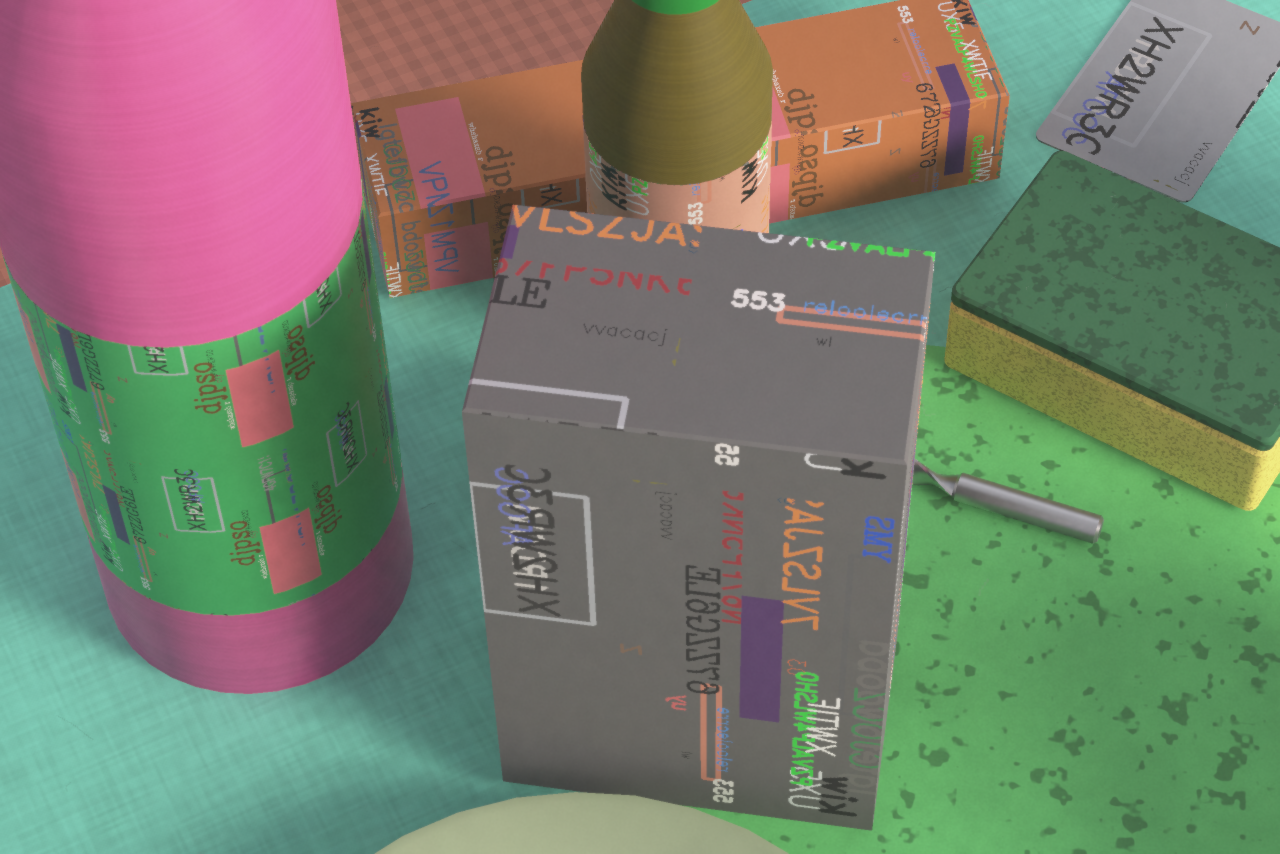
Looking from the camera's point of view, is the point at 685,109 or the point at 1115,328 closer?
the point at 685,109

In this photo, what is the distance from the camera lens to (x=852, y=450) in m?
0.64

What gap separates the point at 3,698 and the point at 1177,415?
33.6 centimetres

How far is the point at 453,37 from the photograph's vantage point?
6.684ft

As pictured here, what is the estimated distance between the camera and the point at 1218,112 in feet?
3.04

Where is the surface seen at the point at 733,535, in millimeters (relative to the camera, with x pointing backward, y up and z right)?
(-672, -25, 22)

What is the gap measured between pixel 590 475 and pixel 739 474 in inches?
1.37

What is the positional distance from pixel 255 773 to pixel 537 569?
136 millimetres

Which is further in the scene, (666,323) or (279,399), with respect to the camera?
(279,399)

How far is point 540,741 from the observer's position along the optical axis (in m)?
0.76

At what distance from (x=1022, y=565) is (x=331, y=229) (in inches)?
9.57

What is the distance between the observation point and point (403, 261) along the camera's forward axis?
2.870 ft

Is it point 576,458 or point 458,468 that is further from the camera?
point 458,468

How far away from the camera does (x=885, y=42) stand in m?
0.89

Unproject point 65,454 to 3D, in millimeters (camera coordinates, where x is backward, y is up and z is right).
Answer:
(-752, -7, -148)

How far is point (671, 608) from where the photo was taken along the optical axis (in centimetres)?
70.1

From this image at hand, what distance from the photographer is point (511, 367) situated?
0.66 meters
